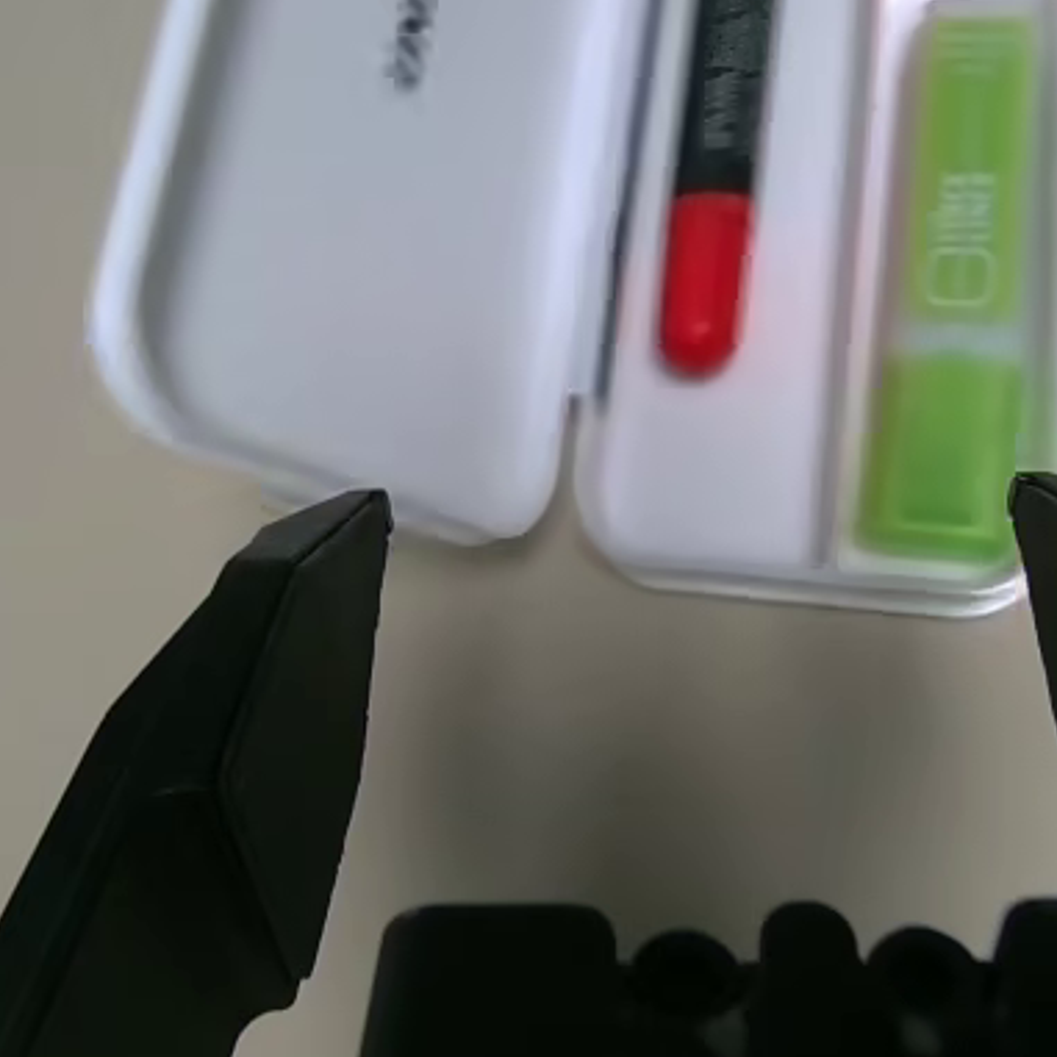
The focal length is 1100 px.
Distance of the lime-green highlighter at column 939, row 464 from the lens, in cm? 19.9
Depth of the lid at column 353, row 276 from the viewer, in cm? 18.4
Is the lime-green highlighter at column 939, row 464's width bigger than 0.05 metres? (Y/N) N
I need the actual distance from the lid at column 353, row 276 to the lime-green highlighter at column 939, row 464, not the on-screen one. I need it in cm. 10.8
